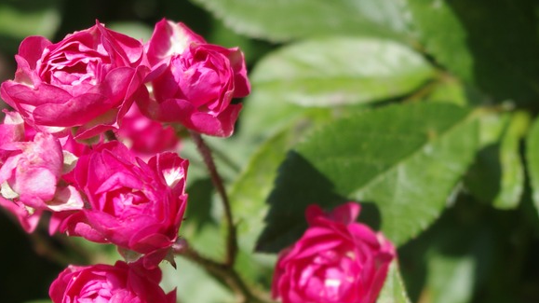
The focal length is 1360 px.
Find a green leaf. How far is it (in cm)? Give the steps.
Location: (375, 169)
Endpoints: (271, 206), (476, 135)
Apparent size = √((476 - 271)² + (206 - 135)²) = 217 px
Real size ≈ 5.6 cm
Depth = focal length · real size / apparent size = 1360 · 5.6 / 217 = 35.1 cm
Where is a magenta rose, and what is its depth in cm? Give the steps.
Location: (76, 79)
Endpoints: (2, 96), (147, 68)
Apparent size = √((147 - 2)² + (96 - 68)²) = 148 px
Real size ≈ 3.3 cm
Depth = focal length · real size / apparent size = 1360 · 3.3 / 148 = 30.3 cm
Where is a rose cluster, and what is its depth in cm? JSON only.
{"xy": [100, 182], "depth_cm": 29.3}
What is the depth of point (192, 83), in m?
0.31
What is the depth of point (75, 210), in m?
0.30
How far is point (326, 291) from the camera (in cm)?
33.4
